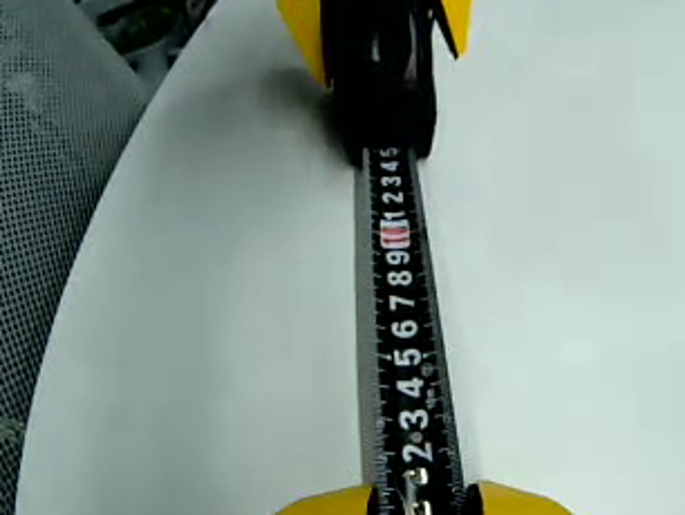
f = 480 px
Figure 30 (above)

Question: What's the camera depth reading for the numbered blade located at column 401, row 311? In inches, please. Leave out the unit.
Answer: 6.1

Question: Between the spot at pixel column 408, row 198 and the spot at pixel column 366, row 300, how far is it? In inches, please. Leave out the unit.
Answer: 1.9

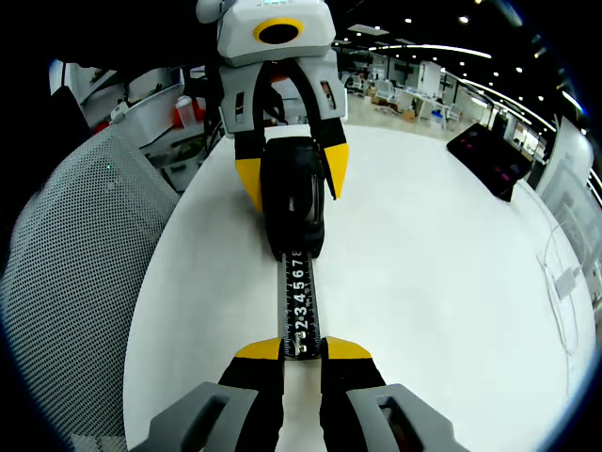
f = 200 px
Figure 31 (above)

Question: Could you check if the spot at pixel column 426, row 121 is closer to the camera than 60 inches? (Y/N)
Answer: N

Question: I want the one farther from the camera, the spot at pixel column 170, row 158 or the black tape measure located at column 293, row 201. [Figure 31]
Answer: spot at pixel column 170, row 158

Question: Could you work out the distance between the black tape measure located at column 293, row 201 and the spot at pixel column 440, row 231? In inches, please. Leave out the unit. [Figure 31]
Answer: 7.1

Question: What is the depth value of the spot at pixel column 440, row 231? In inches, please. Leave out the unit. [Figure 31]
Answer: 7.7

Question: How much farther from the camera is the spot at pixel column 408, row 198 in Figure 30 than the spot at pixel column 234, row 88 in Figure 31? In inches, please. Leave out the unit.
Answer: 2.9

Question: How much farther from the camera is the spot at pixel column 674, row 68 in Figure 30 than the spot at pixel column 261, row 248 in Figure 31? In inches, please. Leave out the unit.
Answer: 2.5

